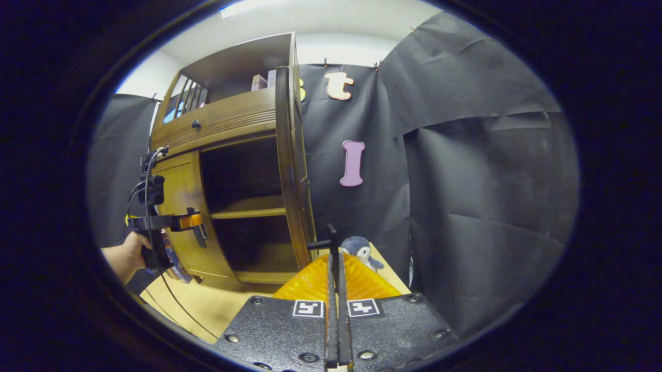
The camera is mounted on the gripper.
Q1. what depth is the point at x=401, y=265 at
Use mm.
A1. about 1026 millimetres

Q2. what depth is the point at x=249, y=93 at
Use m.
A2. about 0.327 metres

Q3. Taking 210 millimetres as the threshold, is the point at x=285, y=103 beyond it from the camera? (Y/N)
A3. N

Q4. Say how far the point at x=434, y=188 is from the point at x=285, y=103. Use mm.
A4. about 707 millimetres

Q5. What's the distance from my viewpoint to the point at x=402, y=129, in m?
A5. about 0.804 metres

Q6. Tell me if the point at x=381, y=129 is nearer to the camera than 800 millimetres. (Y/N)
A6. N

